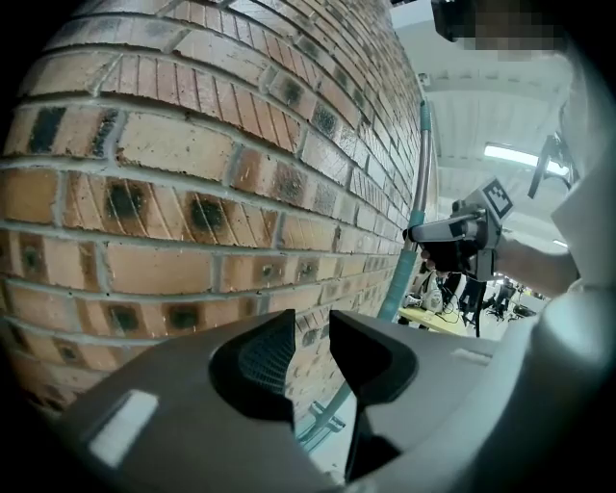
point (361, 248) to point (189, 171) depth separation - 0.257 m
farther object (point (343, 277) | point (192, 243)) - Point (343, 277)
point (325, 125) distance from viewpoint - 0.194 m
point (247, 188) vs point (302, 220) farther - Point (302, 220)
